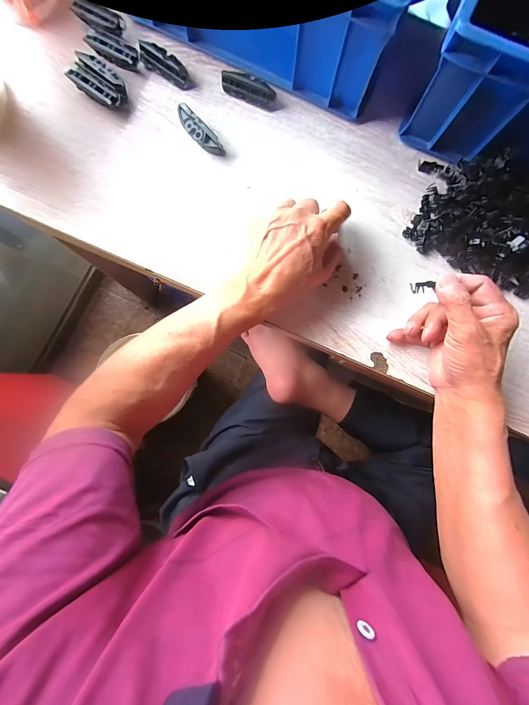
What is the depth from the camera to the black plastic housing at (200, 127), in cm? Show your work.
Edges: (177, 107), (225, 156)
Physical span parallel to the image plane: about 8.3 cm
Apparent span = sqrt((225 - 177)^2 + (156 - 107)^2) = 69 px
Focal length: about 300 px
Depth = focal length * physical span / apparent span = 300 * 8.3 / 69 = 36.1 cm
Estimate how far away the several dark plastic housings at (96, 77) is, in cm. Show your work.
Edges: (73, 63), (127, 102)
Physical span parallel to the image plane: about 8.1 cm
Apparent span = sqrt((127 - 73)^2 + (102 - 63)^2) = 67 px
Depth = focal length * physical span / apparent span = 300 * 8.1 / 67 = 36.3 cm
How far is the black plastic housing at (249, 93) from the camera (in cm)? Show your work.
Edges: (221, 77), (277, 100)
Physical span parallel to the image plane: about 7.5 cm
Apparent span = sqrt((277 - 221)^2 + (100 - 77)^2) = 61 px
Depth = focal length * physical span / apparent span = 300 * 7.5 / 61 = 36.9 cm
